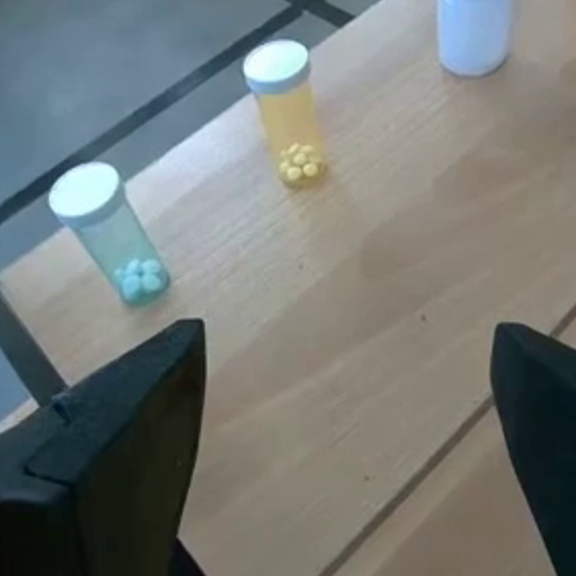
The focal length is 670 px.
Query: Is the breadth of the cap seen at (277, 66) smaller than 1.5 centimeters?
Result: no
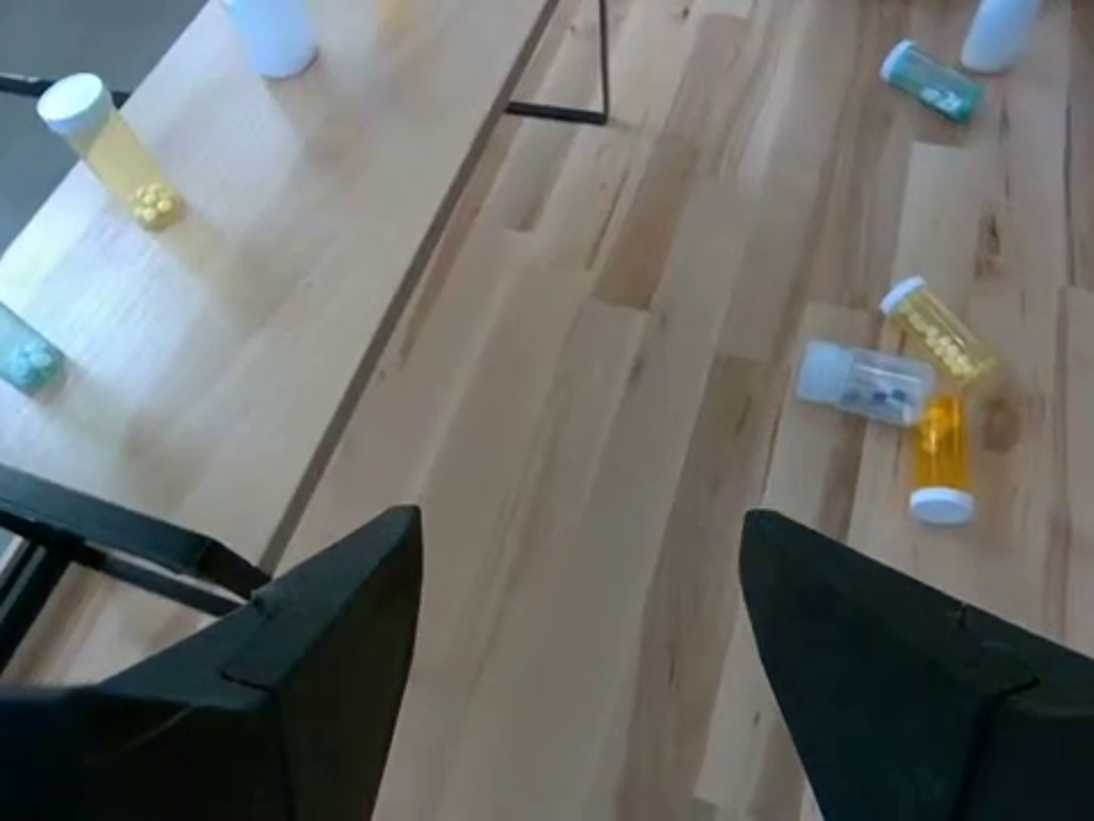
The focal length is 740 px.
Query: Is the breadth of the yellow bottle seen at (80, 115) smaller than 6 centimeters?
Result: yes
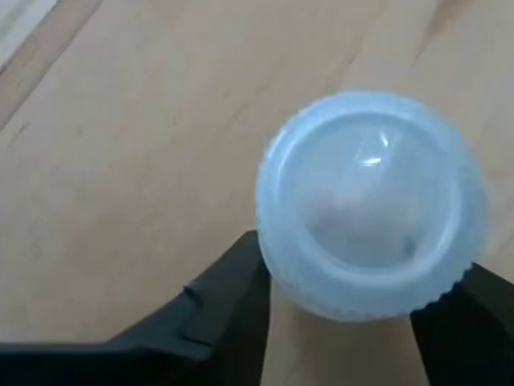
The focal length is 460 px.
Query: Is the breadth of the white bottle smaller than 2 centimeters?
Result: no
